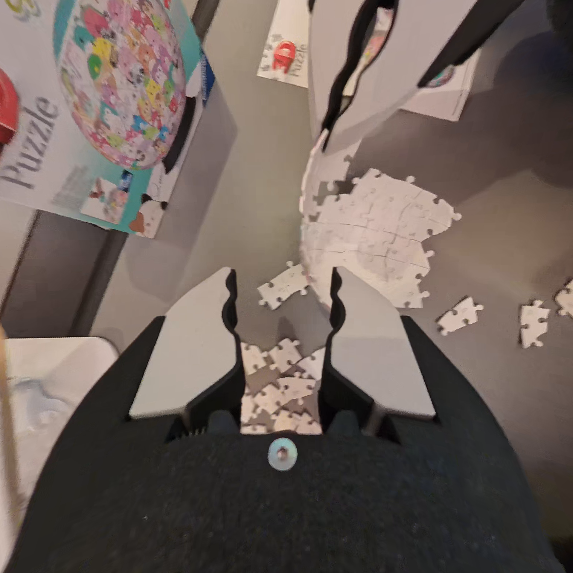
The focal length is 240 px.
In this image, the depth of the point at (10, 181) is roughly 13.7 centimeters.
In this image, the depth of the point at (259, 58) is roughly 25.8 centimeters.
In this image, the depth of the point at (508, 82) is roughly 23.5 centimeters.
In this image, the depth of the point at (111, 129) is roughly 18.0 centimeters.
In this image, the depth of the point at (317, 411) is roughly 26.0 centimeters.
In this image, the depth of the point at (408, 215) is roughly 21.5 centimeters.
